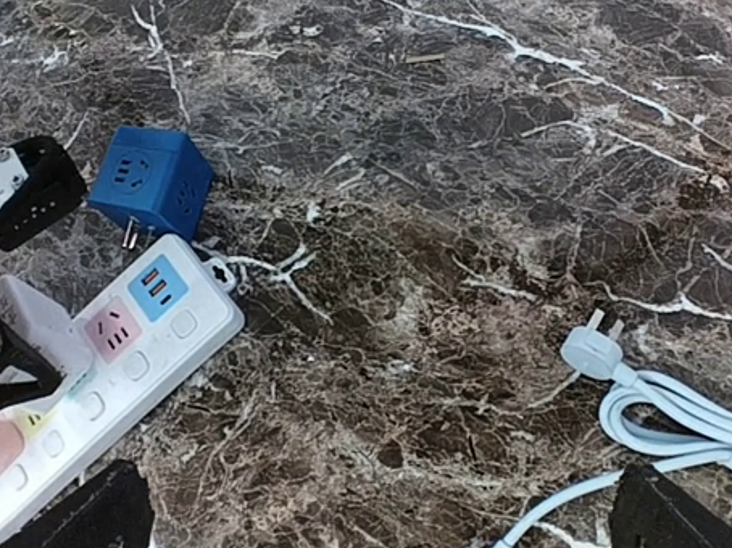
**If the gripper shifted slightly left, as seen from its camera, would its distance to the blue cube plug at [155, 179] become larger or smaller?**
smaller

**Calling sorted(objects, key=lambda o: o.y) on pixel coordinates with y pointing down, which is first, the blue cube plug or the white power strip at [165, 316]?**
the blue cube plug

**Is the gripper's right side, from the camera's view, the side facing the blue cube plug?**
no

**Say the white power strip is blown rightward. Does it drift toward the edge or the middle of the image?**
the middle

